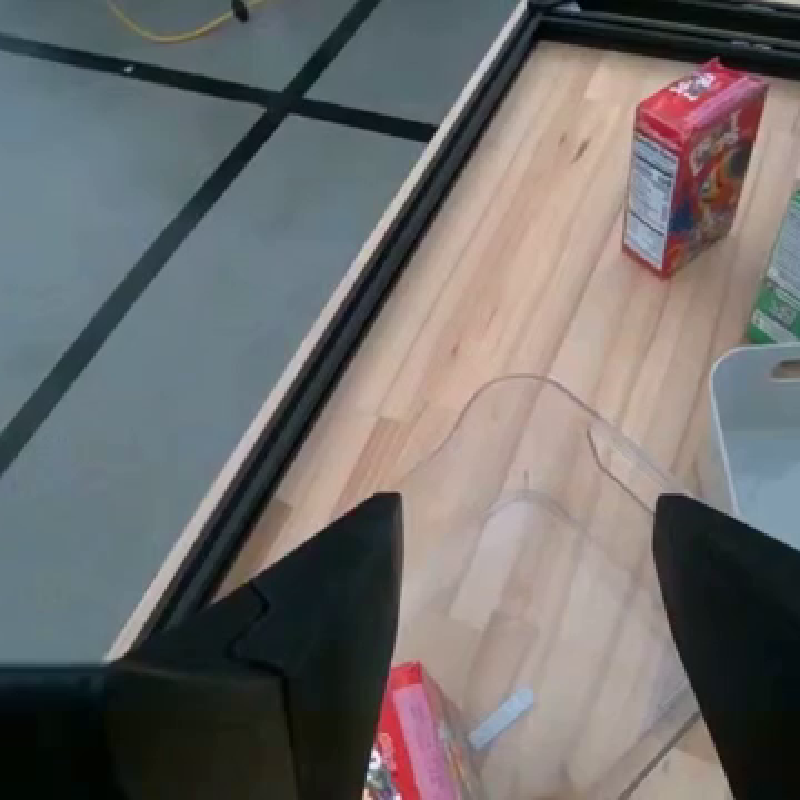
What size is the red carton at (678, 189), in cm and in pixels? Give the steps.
Physical size ≈ 13.2 cm
Opposite edges: (657, 269), (712, 61)
Apparent size = √((712 - 657)² + (269 - 61)²) = 215 px
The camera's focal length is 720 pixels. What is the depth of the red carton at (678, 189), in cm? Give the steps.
Distance = focal length × physical size / apparent size = 720 × 13.2 / 215 = 44.2 cm
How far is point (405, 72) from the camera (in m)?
2.05
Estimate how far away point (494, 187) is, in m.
0.57
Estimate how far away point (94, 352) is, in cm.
161.8
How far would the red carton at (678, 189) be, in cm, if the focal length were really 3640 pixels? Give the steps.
Distance = focal length × physical size / apparent size = 3640 × 13.2 / 215 = 223.5 cm
